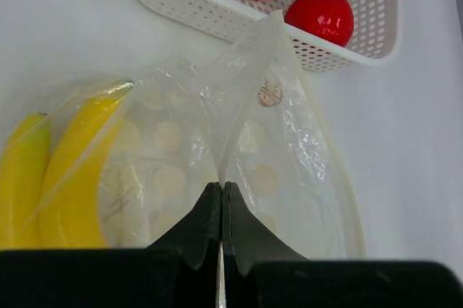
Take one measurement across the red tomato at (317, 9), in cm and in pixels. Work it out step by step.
Actual size ≈ 7.2 cm
Edge pixels: (295, 0), (353, 24)
Size in the image = √((353 − 295)² + (24 − 0)²) = 63 px
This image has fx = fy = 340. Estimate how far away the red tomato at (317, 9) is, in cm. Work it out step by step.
Depth = focal length × actual size / size in the image = 340 × 7.2 / 63 = 38.9 cm
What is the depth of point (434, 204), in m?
0.529
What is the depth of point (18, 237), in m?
0.223
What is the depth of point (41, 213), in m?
0.231
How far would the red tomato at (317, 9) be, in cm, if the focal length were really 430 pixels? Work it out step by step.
Depth = focal length × actual size / size in the image = 430 × 7.2 / 63 = 49.1 cm
